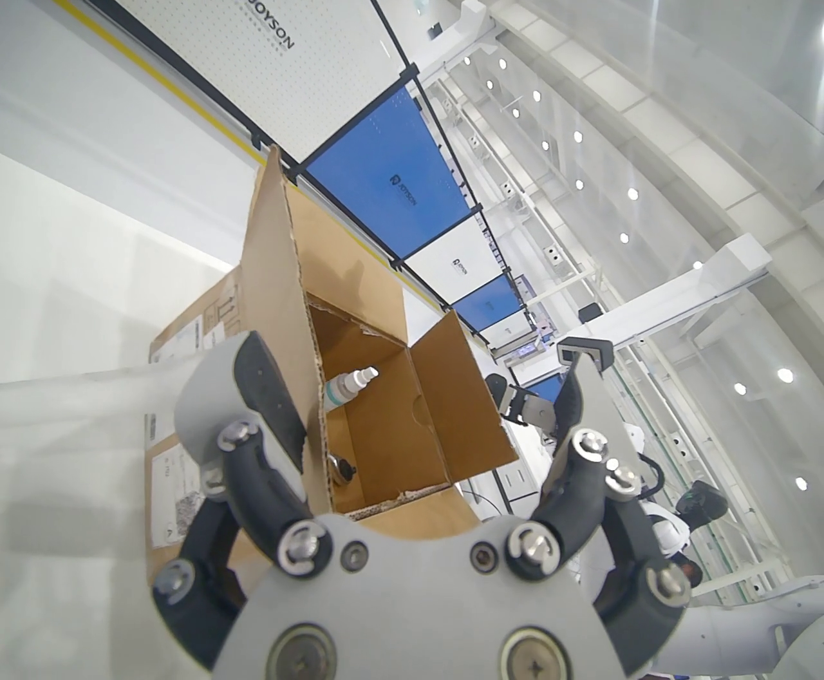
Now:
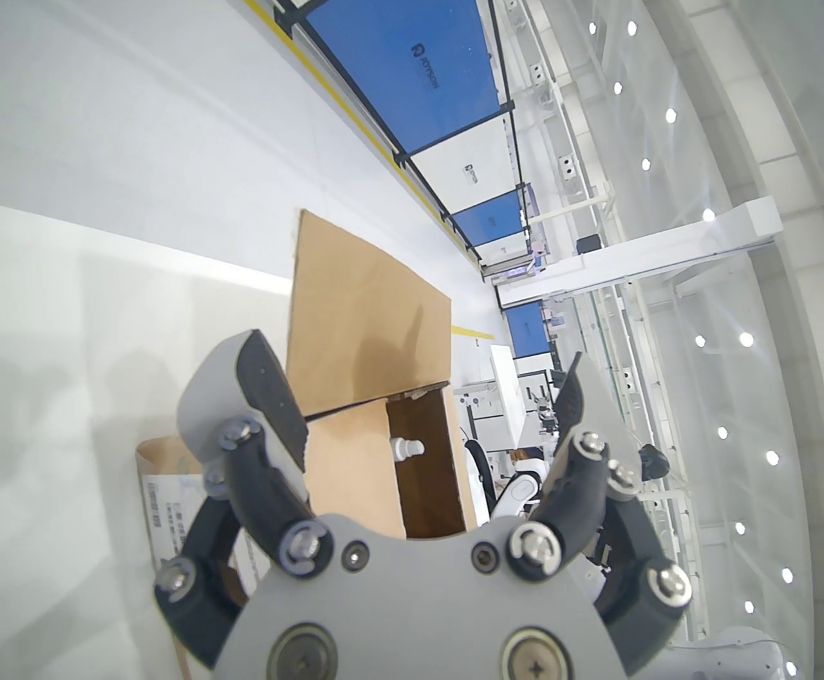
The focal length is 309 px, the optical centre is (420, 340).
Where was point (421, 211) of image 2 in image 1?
[422, 305]
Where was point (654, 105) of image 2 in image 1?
[615, 190]
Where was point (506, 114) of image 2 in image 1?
[477, 214]
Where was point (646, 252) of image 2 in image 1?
[649, 311]
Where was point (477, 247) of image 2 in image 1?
[482, 332]
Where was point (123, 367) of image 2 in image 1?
[155, 294]
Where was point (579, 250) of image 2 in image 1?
[582, 319]
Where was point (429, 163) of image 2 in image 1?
[421, 264]
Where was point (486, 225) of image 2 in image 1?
[485, 309]
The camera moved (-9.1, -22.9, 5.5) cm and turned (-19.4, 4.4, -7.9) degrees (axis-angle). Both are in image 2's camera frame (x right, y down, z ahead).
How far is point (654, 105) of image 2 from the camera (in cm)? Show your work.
Same point in image 1: (615, 190)
Lens distortion: too large to triangulate
Depth by eye ≈ 442.9 cm
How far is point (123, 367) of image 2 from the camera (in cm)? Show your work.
Same point in image 1: (155, 294)
Lens distortion: too large to triangulate
Depth by eye ≈ 22.8 cm
